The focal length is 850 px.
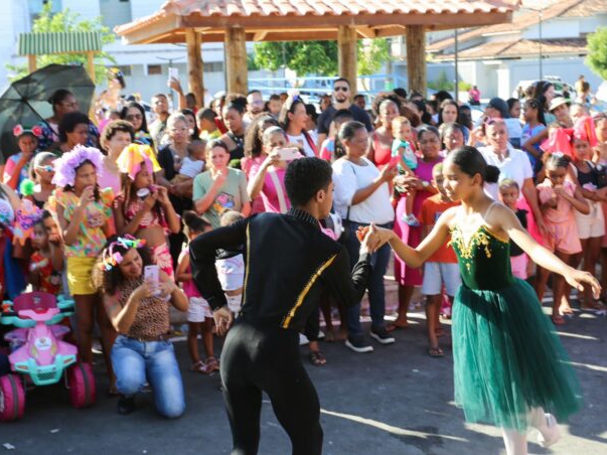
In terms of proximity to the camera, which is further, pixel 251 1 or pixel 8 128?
pixel 251 1

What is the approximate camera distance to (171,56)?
56995 millimetres

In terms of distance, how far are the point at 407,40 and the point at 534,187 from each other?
25.5 feet

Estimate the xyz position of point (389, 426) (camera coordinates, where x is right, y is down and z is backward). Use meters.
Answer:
(0.57, 1.33, -5.69)

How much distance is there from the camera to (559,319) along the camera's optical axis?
797 cm

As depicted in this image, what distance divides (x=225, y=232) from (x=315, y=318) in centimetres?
265

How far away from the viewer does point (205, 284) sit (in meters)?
4.29

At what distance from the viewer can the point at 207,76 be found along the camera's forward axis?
5830cm

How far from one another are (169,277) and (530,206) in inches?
140

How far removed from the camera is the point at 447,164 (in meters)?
4.76

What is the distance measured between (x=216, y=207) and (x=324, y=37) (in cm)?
1373

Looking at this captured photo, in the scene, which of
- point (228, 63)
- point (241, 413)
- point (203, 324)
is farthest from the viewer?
point (228, 63)

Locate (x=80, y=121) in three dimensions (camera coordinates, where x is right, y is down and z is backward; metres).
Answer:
(-2.00, -0.95, -7.61)

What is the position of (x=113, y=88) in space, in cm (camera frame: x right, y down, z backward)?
(-362, -265, -1614)

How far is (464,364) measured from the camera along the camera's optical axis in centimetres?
486

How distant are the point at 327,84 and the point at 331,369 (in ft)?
92.5

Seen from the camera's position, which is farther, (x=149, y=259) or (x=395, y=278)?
(x=395, y=278)

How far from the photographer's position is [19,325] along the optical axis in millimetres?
6162

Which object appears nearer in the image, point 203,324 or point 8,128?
point 203,324

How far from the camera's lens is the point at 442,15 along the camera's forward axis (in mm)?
13876

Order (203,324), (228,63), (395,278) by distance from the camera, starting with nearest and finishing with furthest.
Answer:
(203,324) < (395,278) < (228,63)

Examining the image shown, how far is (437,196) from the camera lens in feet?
24.4

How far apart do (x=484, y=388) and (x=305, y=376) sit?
4.32ft
